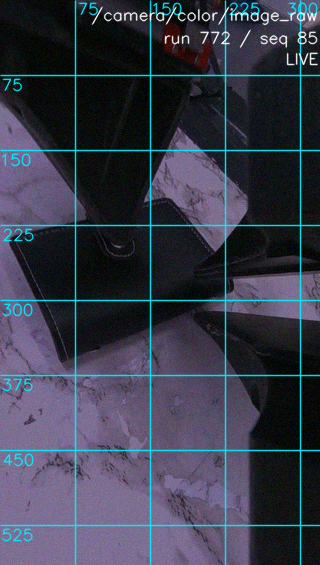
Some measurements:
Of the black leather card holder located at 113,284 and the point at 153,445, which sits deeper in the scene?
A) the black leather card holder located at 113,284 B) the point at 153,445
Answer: A
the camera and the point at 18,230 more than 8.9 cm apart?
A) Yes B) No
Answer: A
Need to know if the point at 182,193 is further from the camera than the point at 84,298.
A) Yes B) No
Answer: A
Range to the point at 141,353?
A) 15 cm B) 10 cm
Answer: A
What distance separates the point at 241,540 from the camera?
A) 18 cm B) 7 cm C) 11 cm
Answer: C
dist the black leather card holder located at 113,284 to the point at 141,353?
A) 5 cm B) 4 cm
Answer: B
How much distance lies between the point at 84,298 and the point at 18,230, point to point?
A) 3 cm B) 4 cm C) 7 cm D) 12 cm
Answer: C
